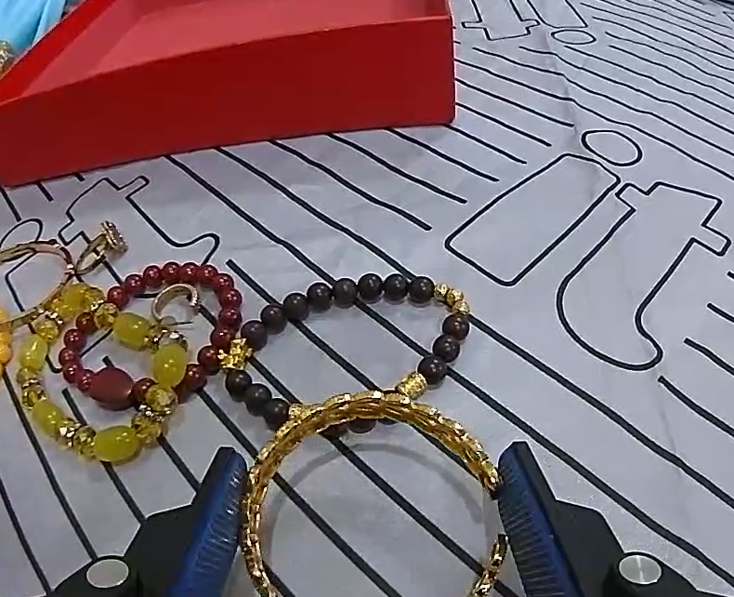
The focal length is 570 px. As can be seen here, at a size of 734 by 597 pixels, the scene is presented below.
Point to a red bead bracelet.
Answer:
(223, 289)

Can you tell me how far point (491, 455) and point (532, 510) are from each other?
52 millimetres

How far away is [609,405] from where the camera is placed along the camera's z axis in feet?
0.480

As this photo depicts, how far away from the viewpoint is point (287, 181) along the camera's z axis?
226 millimetres

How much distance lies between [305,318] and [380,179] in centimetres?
7.1

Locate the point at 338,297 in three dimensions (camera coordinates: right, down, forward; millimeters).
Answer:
(-9, 0, 181)

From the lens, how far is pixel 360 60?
216mm

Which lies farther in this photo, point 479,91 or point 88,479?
point 479,91

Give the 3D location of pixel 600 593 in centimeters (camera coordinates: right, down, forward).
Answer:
(3.3, 4.2, 6.9)

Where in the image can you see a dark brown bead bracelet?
[353,294]

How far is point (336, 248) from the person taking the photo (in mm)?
198

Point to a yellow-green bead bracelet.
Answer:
(111, 438)

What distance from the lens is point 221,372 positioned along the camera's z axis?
17.2 cm

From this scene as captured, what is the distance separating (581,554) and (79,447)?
0.464 ft

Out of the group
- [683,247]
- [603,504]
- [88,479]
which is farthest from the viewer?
[683,247]

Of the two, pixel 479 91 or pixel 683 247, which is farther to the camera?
pixel 479 91

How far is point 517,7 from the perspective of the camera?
32.8 cm

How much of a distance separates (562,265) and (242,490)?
0.403ft

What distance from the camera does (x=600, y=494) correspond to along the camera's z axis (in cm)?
13.0

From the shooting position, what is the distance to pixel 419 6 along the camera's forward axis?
34.2 centimetres
